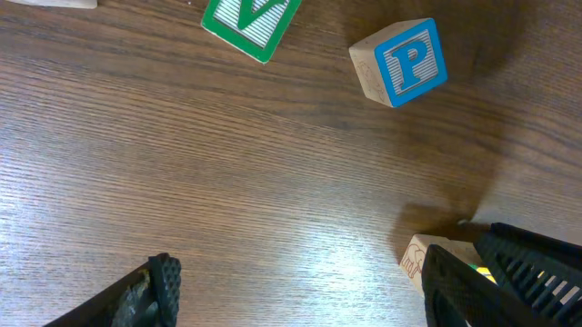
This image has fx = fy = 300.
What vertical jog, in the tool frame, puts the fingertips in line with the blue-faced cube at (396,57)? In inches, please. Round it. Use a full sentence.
The up/down move of the end effector in its own frame that lines it up with the blue-faced cube at (396,57) is 2in up.
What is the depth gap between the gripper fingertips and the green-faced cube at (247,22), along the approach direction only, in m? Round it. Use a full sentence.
Moving straight along its axis, the tool tip reaches the level of the green-faced cube at (247,22) after 0.06m.
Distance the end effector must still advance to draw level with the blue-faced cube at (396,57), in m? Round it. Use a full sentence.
The blue-faced cube at (396,57) lies ahead of the gripper tips, along the gripper axis, by 0.07m.
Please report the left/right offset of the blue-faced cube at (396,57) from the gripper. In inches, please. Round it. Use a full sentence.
In the left-right direction, the blue-faced cube at (396,57) is displaced from the claw by 2in to the right.
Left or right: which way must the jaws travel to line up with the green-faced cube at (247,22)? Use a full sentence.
For alignment with the green-faced cube at (247,22), the direction of travel is left.
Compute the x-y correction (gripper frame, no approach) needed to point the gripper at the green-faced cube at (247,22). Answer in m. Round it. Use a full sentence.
The sideways and vertical offset from the gripper's axis to the green-faced cube at (247,22) is 0.02m to the left and 0.07m up.
